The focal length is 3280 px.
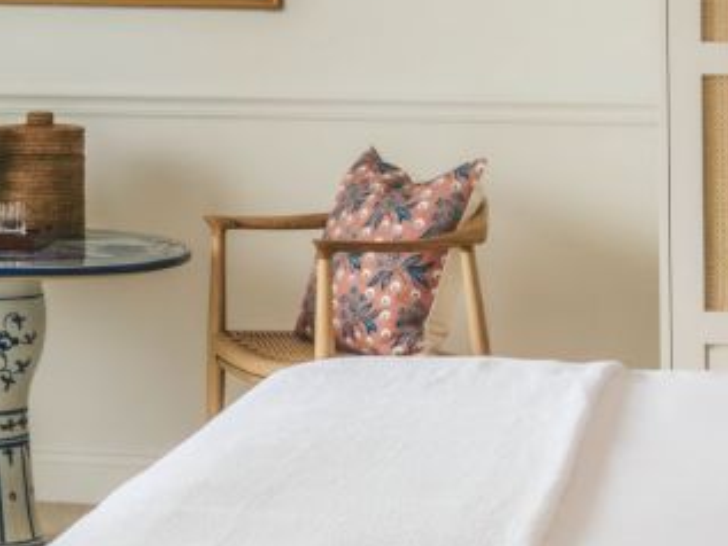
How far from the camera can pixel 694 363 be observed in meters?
5.46

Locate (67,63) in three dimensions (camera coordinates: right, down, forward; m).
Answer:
(-0.55, -0.39, 6.11)

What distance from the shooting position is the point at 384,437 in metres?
3.29

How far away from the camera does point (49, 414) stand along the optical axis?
6243 millimetres

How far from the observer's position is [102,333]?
6200 mm

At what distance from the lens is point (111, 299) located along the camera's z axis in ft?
20.3

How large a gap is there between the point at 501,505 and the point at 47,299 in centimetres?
337

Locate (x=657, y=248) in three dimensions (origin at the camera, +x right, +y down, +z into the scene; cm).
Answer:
(52, -4, 593)

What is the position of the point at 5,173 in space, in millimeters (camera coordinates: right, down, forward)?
(-635, -177, 5779)

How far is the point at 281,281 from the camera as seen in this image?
20.0 ft

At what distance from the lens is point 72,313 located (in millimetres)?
6217

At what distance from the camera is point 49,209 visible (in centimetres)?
579

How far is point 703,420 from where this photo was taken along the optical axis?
3.48 m
